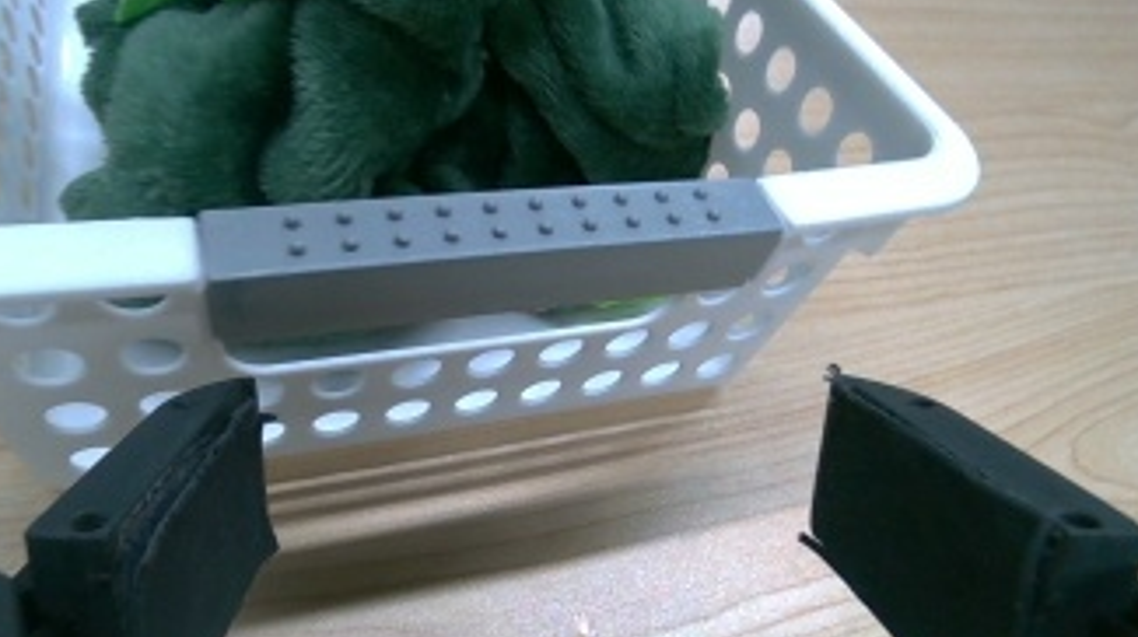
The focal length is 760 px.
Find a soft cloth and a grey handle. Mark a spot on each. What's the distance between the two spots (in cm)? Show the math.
Soft cloth: at (421, 64), depth: about 13.0 cm
Grey handle: at (491, 253), depth: about 9.6 cm
Offset in the image plane: about 3.9 cm
Depth offset = 13.0 - 9.6 = 3.4 cm
Distance = sqrt(offset in the image plane^2 + depth offset^2) = sqrt(3.9^2 + 3.4^2) = 5.2 cm
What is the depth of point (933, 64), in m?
0.298
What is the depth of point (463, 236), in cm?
9.6
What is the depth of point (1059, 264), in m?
0.235
